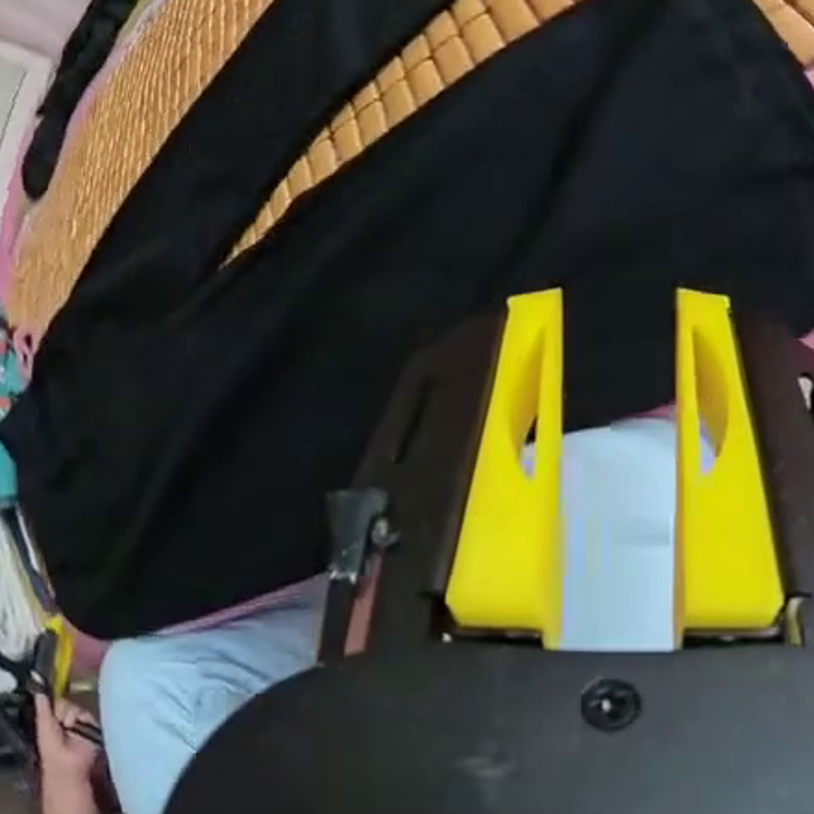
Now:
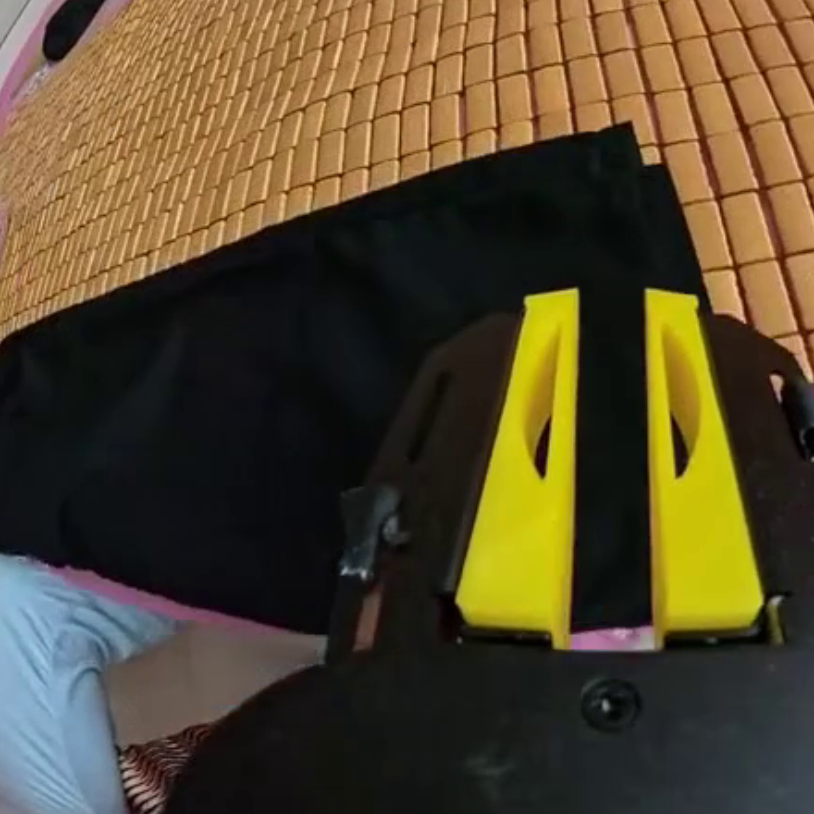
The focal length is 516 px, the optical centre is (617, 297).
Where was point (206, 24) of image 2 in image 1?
[177, 68]
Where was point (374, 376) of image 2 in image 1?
[432, 184]
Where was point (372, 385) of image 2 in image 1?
[432, 192]
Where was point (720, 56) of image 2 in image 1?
out of view
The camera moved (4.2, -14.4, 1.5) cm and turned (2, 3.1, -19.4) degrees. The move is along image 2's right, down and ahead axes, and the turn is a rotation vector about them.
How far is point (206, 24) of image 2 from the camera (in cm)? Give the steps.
Match in image 1: (177, 68)
Lens distortion: too large to triangulate
Depth ≈ 52.4 cm
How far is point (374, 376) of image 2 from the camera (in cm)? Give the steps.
Match in image 1: (432, 184)
Lens distortion: too large to triangulate
Depth ≈ 28.9 cm
